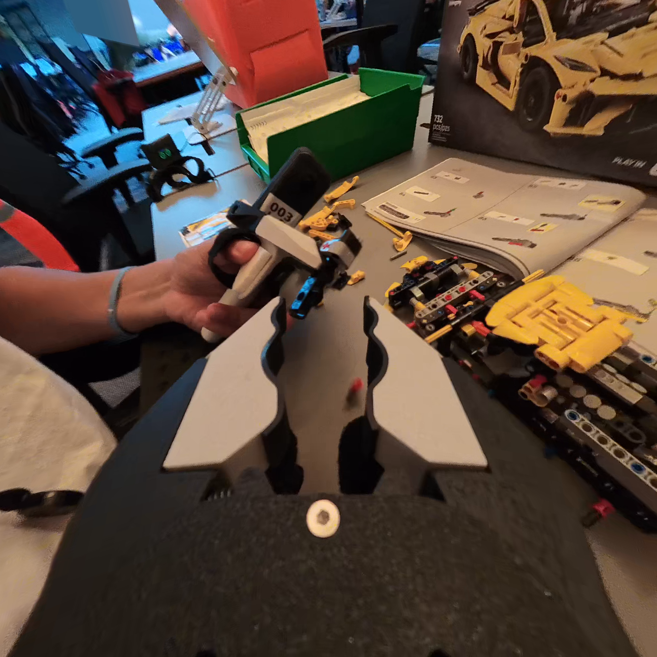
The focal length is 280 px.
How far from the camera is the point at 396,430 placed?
0.069 m

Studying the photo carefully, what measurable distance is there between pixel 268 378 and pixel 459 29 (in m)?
0.573

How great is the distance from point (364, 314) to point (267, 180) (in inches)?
17.10

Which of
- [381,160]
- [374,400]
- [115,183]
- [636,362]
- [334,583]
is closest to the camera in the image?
[334,583]

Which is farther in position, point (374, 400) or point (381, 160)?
point (381, 160)

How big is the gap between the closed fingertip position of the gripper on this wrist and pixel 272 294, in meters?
0.098

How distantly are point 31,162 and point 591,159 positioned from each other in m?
1.411

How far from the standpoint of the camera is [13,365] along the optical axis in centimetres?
21.4

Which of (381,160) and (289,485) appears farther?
(381,160)

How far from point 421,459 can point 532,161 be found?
0.520 metres

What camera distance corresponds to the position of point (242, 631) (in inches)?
1.50

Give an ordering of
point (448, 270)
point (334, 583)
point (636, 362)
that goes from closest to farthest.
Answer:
point (334, 583)
point (636, 362)
point (448, 270)

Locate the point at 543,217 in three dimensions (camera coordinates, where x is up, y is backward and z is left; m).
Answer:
(0.125, -0.312, -0.243)

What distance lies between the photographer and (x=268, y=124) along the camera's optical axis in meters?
0.550

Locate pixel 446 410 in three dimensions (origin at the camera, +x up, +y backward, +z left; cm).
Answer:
(-2.2, -7.5, -3.2)

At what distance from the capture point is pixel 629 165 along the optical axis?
331 millimetres

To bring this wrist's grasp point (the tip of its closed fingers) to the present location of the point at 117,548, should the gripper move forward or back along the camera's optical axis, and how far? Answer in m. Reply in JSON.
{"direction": "back", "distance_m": 0.103}

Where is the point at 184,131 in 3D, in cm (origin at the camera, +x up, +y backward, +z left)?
(66.8, -93.3, 48.6)

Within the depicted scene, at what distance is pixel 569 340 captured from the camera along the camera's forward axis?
0.163 m

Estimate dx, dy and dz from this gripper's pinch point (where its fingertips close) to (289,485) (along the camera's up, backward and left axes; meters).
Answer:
(-0.128, -0.047, 0.027)

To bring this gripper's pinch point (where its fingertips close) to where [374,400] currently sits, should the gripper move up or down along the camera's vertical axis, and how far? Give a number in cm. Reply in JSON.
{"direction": "down", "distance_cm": 3.5}

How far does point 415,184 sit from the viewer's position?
43.3 centimetres

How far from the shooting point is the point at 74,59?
8.060 ft

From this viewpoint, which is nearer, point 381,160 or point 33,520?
point 33,520

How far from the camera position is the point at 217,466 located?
0.062 m

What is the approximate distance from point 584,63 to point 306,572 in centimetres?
52.9

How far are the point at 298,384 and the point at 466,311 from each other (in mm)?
158
